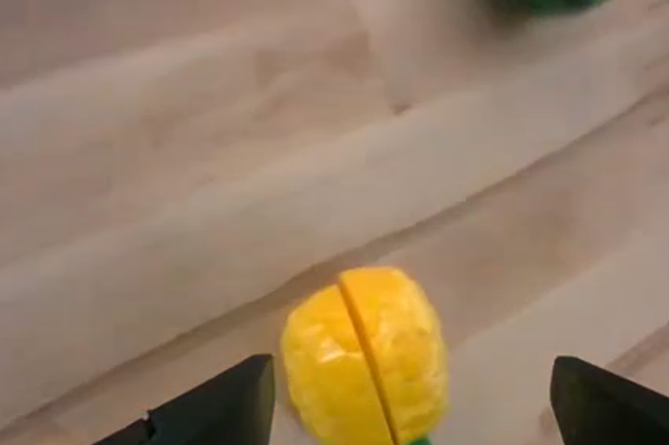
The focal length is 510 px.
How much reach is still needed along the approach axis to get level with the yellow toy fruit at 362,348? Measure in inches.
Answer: 1.0
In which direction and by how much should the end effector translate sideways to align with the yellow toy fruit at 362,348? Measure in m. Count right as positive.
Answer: -0.012
